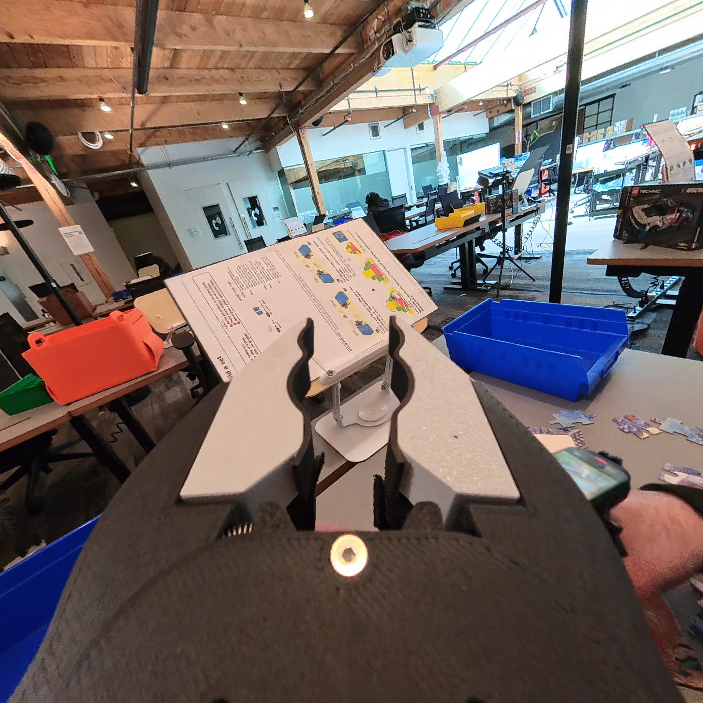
how far away is the desk @ x=646, y=384 from the camera in this shot
[mm] Reply in plain English.
Answer:
Somewhere near 535 millimeters.
Looking at this photo, what's the depth of the spot at x=276, y=650 in mm? Reply in plain English.
Answer:
Looks like 40 millimeters.
Compute the norm of the vector from the desk @ x=646, y=384 to the spot at x=280, y=377. [mm] Reply in plain English.
Answer:
Just about 713 millimeters.
Tell me the distance between the spot at x=356, y=293 and the spot at x=19, y=125. [mm] Reply in plain English.
Answer:
Somewhere around 6571 millimeters.
What depth does the camera see the spot at x=262, y=280 at in mm? Reply in plain English.
Answer:
I'd say 544 millimeters.
What distance separates the spot at x=356, y=293 from the camera in mm? Reply in plain English.
Answer:
Around 587 millimeters.
